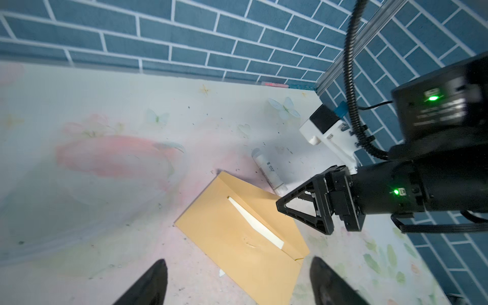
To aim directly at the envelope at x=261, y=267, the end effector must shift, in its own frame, down.
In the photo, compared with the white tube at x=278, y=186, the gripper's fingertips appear lower.
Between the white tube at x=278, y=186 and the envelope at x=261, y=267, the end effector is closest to the envelope.
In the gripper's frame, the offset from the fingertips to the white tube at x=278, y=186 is 3.5 inches to the right, 4.3 inches down and 9.4 inches forward.
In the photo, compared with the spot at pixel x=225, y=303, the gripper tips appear higher.
